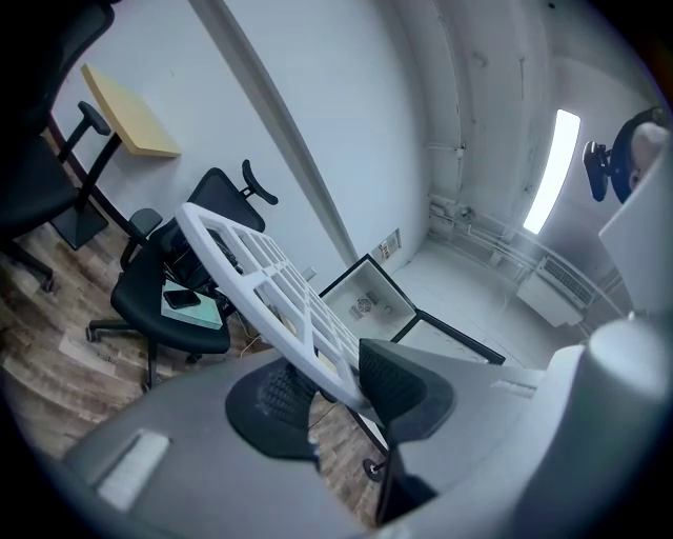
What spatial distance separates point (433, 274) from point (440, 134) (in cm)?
191.4

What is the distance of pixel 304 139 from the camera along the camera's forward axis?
0.892 m

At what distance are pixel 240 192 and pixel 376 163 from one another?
3.883ft

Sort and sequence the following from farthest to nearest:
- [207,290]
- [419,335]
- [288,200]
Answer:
[288,200] > [207,290] > [419,335]

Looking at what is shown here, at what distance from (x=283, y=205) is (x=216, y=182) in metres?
0.506

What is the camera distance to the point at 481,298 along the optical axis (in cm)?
179.6

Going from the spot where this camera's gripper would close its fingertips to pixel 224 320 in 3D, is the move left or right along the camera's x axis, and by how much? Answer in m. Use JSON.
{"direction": "left", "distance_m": 0.524}

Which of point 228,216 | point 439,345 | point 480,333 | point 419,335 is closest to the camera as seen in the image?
point 439,345

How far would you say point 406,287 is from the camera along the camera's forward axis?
2.338 meters

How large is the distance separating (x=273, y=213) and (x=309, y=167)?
1.447ft

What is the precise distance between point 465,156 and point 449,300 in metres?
1.853

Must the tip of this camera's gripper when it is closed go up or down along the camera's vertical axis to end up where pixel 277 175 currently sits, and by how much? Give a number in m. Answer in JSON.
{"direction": "up", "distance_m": 0.706}

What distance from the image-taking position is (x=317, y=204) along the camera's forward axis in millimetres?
1288

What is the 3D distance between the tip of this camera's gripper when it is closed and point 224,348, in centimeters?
68.6

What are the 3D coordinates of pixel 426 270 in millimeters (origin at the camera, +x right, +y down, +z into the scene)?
(1413, 40, 2349)

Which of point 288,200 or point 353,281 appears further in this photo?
point 288,200

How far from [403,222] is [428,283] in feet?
3.328

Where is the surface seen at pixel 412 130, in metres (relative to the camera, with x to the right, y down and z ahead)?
(0.783, -1.444, 1.263)

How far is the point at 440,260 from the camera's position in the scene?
2.333m

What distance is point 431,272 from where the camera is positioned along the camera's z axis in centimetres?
229.7

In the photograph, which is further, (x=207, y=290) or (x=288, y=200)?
(x=288, y=200)

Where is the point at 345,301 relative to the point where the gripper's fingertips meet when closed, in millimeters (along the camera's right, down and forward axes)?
(36, 150, 824)

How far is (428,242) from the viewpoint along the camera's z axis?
2579mm

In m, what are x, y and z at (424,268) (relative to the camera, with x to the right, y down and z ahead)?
(1.389, 0.023, 2.375)

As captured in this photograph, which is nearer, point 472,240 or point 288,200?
point 288,200

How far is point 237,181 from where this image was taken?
34.18 inches

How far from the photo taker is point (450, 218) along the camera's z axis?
6.571 feet
